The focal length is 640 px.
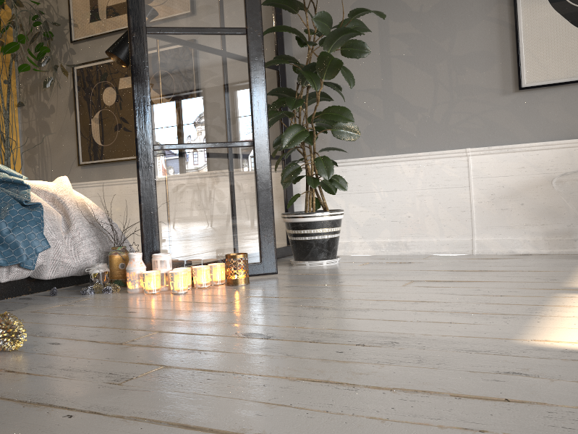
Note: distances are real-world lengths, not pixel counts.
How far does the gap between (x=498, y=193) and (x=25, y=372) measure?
2.69 meters

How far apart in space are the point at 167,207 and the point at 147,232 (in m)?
0.15

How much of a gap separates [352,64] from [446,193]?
0.99 metres

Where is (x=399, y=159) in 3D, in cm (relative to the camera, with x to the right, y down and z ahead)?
(66, -35, 380)

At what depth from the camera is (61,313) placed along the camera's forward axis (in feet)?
8.14

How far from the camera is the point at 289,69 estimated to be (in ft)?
13.6

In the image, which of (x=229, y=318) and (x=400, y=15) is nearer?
(x=229, y=318)

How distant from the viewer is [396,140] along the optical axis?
12.5 ft

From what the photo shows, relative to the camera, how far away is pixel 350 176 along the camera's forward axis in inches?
157

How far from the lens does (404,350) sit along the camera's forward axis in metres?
1.59

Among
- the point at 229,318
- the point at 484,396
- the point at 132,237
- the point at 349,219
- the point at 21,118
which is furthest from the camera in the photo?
the point at 21,118

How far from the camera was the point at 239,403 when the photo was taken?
4.14 feet

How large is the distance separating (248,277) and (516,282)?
117 cm

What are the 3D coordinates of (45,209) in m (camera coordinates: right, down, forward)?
(-1.16, -0.04, 3.06)

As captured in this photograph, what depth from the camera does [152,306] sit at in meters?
2.52

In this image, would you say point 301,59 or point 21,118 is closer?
point 301,59

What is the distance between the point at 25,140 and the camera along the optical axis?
217 inches

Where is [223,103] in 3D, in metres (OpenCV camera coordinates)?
(-0.32, -0.55, 3.11)

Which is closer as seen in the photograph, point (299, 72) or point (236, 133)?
point (236, 133)

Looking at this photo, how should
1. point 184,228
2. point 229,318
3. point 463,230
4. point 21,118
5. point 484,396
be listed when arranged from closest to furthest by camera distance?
point 484,396 → point 229,318 → point 184,228 → point 463,230 → point 21,118

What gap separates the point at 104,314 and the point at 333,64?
163 centimetres

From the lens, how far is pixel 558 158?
3.37 m

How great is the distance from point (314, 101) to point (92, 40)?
2.21m
